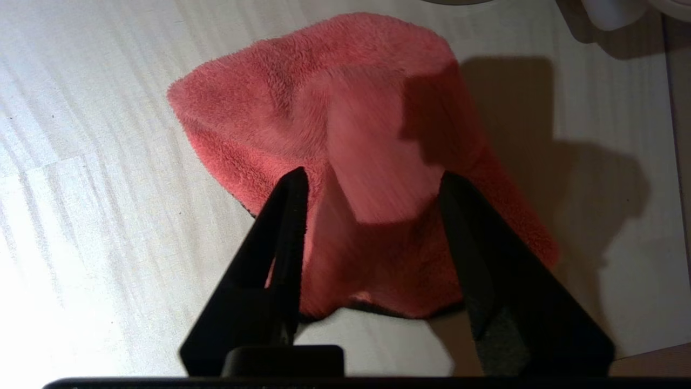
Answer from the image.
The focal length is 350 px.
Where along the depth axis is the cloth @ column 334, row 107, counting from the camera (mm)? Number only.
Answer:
140
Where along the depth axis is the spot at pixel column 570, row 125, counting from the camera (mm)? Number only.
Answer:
180
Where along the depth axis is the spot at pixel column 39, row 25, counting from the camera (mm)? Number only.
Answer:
175
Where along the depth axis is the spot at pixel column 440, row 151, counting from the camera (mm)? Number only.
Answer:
138
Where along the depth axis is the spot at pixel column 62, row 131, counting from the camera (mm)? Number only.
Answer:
184
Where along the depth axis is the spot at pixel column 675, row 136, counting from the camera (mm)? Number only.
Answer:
179
